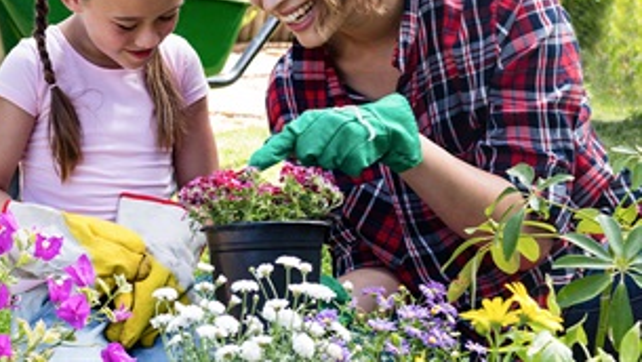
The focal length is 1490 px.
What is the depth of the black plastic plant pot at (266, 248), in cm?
172.2
